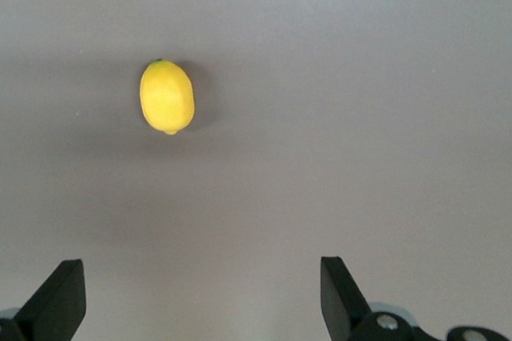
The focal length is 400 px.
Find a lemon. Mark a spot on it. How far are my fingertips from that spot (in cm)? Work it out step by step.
Where the fingertips would meet: at (202, 265), depth ≈ 16.4 cm
Lemon: at (166, 87), depth ≈ 45.9 cm
Ahead = object depth − fingertip depth = 45.9 − 16.4 = 29.5 cm
Right of the fingertips ≈ -6.1 cm
Down from the fingertips ≈ -9.7 cm
Total distance = √(ahead² + right² + down²) = √(29.5² + (-6.1)² + (-9.7)²) = 31.6 cm
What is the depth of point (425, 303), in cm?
58.3
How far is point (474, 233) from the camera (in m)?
0.552
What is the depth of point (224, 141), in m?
0.531
